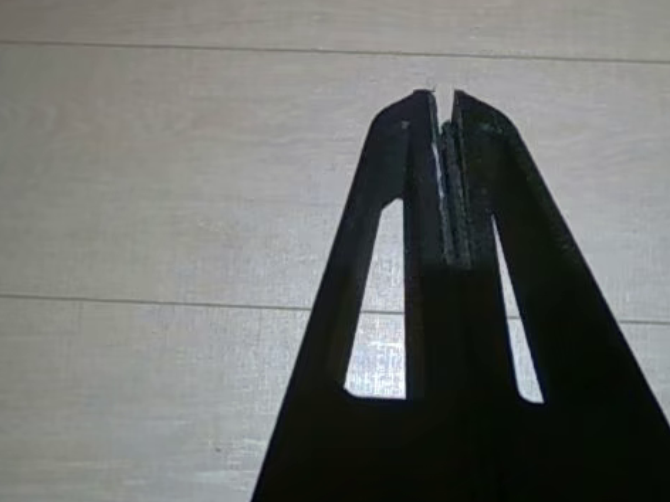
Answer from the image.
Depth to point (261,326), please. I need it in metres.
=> Looks like 0.676m.
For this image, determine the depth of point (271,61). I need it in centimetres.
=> It's roughly 71.0cm from the lens.
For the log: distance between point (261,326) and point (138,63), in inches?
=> Around 9.0in, point to point.
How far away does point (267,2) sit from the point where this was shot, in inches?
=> About 28.3in from the camera.
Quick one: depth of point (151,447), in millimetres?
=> 665mm or so.
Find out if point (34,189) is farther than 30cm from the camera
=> yes
